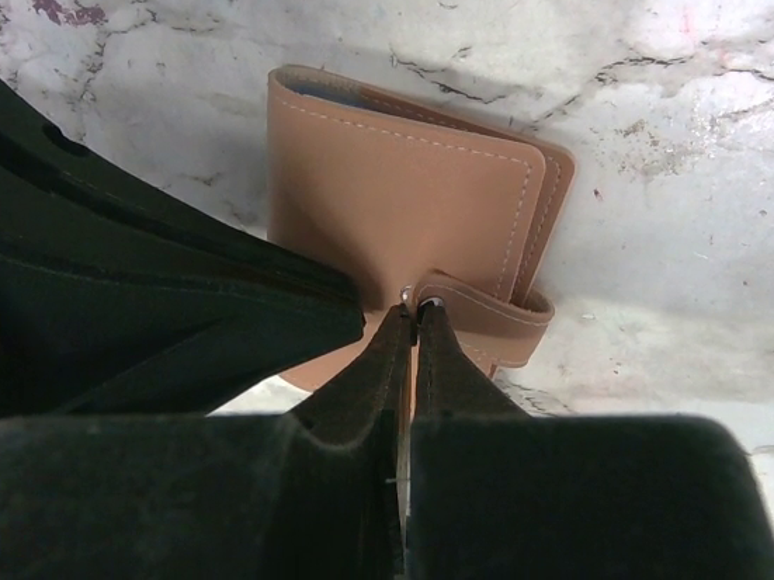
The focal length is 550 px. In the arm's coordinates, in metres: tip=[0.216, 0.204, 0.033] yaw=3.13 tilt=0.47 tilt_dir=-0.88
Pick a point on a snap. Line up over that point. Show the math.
Snap: pixel (409, 297)
Going straight down, the gripper lands at: (447, 275)
Gap right in the picture ≈ -0.005 m
Gap up in the picture ≈ 0.003 m
Picture right, in the arm's axes = (cos(yaw), sin(yaw)) = (cos(3.13), sin(3.13)) = (-1.000, 0.012)
Picture up, in the arm's axes = (-sin(yaw), cos(yaw)) = (-0.012, -1.000)
Move = gap right · picture right + gap up · picture up = -0.005 · (-1.000, 0.012) + 0.003 · (-0.012, -1.000) = (0.005, -0.003) m
New position = tip + move = (0.216, 0.204) + (0.005, -0.003) = (0.221, 0.201) m
Length of the move = √(0.005² + (-0.003)²) = 0.006 m
Already lined up (within 0.02 m)? 0.006 < 0.02, so yes
